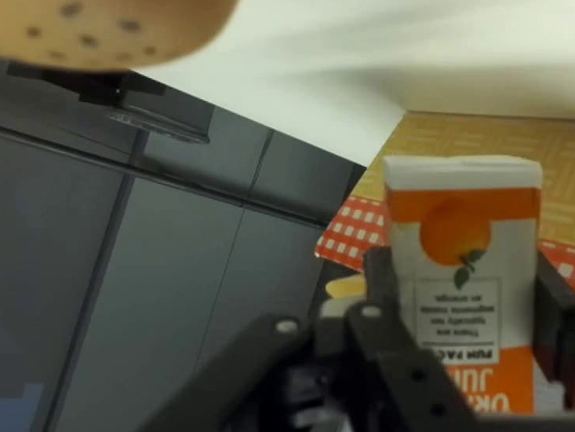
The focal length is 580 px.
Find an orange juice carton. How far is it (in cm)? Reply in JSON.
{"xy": [462, 198], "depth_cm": 14.2}
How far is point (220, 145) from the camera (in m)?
2.65
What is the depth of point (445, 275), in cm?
14.4
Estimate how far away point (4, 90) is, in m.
2.15
